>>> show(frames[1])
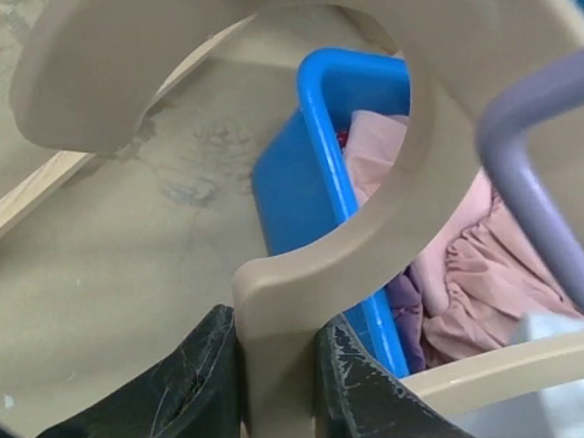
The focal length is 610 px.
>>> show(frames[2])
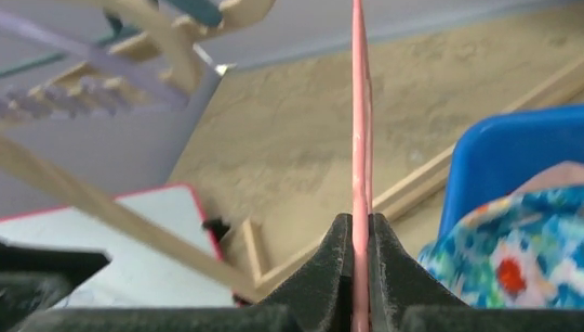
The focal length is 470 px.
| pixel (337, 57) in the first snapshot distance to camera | 42.5 cm |
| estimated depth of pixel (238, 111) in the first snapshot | 52.5 cm |
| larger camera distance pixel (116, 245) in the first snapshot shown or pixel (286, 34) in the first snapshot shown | pixel (286, 34) in the first snapshot shown |
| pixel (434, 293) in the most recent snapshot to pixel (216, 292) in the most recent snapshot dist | 57.8 cm |
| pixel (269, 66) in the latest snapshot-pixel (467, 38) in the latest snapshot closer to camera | pixel (467, 38) in the latest snapshot |
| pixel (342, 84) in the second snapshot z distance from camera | 79.6 cm |
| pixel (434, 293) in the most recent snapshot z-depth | 8.1 cm |
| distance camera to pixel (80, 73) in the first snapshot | 8.8 cm |
